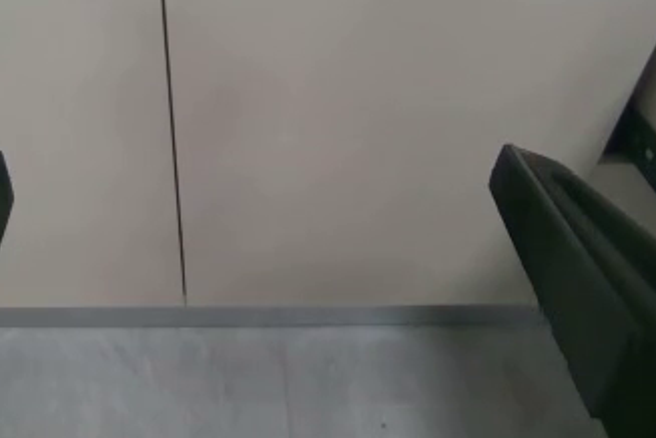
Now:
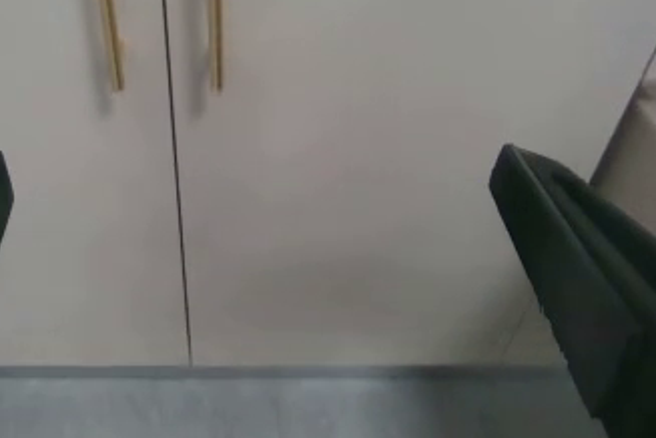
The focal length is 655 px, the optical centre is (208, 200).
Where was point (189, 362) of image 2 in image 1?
[184, 304]
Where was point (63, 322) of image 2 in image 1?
[41, 252]
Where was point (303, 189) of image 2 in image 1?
[313, 81]
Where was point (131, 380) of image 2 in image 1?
[120, 330]
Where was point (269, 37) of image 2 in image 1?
out of view
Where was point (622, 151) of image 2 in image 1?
out of view
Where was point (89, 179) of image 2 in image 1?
[66, 67]
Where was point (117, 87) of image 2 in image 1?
out of view
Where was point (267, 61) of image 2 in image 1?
out of view
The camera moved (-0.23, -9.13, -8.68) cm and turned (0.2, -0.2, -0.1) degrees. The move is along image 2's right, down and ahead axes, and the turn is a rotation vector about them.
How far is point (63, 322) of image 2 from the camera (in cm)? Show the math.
Same point in image 1: (41, 252)
Lens distortion: small
With the camera's turn undone = (41, 252) rotated by (-0.2, 0.2, 0.1) degrees = (43, 254)
Shift in y = 254 - 322 = -68 px
Pixels from centre = 254 - 200 = 54 px
Depth = (focal length × move down - pixels from centre × move ahead) / shift = (655 × (-9.13) - 54 × (-8.68)) / (-68) = (-5980.15 - (-468.72)) / (-68) = -5511.43 / (-68) = 81.1 cm
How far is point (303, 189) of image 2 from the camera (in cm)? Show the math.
Same point in image 1: (313, 81)
Lens distortion: small
With the camera's turn undone = (313, 81) rotated by (-0.2, 0.2, 0.1) degrees = (315, 83)
Shift in y = 83 - 189 = -106 px
Pixels from centre = 83 - 200 = -117 px
Depth = (focal length × move down - pixels from centre × move ahead) / shift = (655 × (-9.13) - (-117) × (-8.68)) / (-106) = (-5980.15 - 1015.56) / (-106) = -6995.71 / (-106) = 66.0 cm
